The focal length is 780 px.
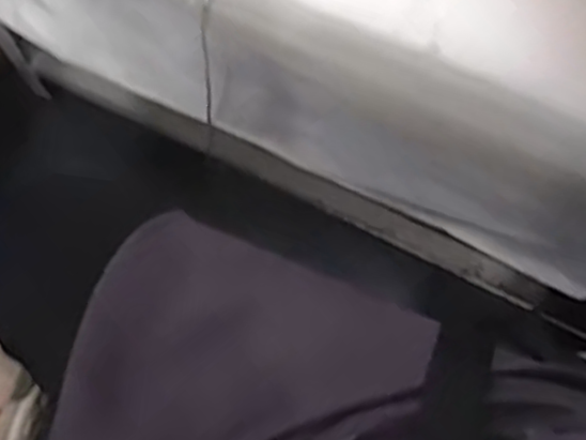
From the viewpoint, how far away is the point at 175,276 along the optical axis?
1.498ft

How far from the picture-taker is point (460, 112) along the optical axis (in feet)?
1.557

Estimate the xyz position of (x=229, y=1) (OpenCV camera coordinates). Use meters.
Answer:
(-0.039, -0.133, 0.464)

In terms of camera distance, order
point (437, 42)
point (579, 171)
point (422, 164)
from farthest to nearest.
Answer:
point (422, 164) → point (579, 171) → point (437, 42)

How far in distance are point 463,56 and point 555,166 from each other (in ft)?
0.321

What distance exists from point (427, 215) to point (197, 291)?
29.9 cm

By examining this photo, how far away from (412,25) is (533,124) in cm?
9.0

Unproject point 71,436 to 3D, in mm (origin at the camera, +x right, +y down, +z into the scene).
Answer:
(-137, 131, 482)

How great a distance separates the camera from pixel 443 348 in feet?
1.522

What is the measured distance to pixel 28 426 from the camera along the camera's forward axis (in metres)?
0.646

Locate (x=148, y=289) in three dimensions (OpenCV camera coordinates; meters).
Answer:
(-0.086, 0.040, 0.456)

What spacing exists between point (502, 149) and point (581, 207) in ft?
0.237

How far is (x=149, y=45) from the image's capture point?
646 millimetres

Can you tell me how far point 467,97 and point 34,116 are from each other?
2.785 feet

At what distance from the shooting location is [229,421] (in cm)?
44.8

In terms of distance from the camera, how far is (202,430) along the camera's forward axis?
451mm

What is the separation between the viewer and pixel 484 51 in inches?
17.52

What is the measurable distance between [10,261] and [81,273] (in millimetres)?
69

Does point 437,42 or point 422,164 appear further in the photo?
point 422,164

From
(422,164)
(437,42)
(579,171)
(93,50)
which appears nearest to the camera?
(437,42)

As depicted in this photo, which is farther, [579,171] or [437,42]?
[579,171]

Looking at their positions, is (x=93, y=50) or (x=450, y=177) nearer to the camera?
(x=450, y=177)

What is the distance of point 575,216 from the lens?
21.79 inches
